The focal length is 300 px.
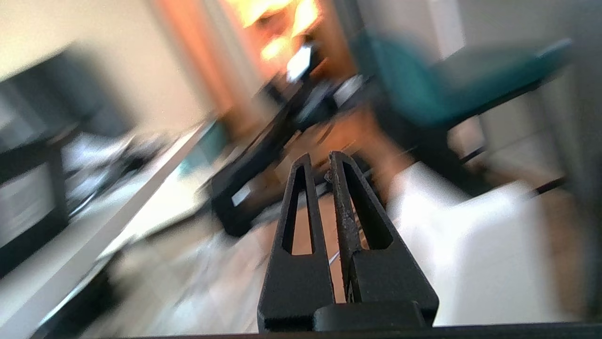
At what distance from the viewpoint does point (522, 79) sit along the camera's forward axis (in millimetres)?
806
